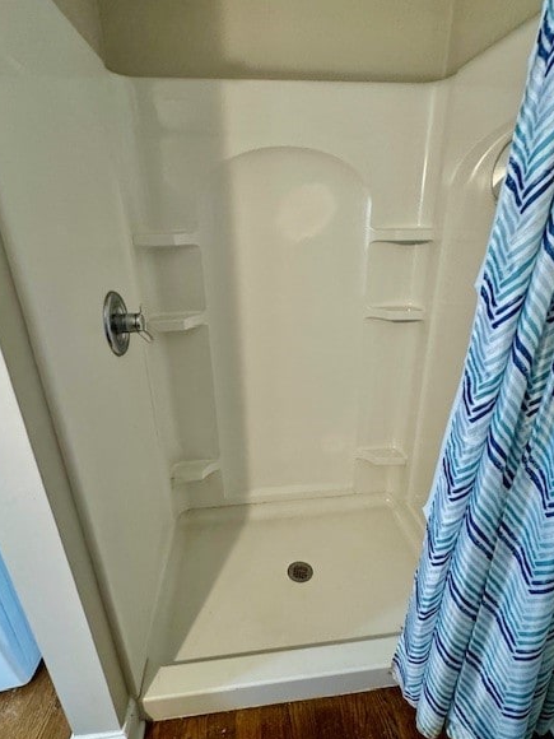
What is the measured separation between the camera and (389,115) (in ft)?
3.88

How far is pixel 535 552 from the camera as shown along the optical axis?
63 centimetres

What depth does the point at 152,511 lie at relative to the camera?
46.7 inches

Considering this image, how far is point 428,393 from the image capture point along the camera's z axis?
4.53ft

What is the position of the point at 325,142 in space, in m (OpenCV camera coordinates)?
(0.14, -0.66, 1.19)

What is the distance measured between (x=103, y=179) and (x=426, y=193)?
36.6 inches

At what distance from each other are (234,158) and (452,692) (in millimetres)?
1427

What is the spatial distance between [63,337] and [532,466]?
769 mm

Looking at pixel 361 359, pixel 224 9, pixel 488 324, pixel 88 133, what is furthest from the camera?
pixel 361 359

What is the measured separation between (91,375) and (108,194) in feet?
1.64

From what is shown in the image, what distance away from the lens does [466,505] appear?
0.68 metres

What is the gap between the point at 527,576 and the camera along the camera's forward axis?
646mm

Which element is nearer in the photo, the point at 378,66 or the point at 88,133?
the point at 88,133

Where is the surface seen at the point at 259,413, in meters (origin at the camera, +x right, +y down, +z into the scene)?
(-0.07, 0.16, 1.51)

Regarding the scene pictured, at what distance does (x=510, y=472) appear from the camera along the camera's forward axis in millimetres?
651

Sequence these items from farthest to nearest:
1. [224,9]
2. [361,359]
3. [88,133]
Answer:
[361,359]
[224,9]
[88,133]

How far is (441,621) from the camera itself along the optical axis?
2.55 feet

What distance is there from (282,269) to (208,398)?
1.69 feet

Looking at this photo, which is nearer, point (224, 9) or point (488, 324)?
point (488, 324)

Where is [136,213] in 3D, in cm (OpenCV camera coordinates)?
(-41, -45, 120)

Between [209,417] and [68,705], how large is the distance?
851 millimetres

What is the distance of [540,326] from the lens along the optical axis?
0.55 m

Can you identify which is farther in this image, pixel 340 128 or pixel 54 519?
pixel 340 128
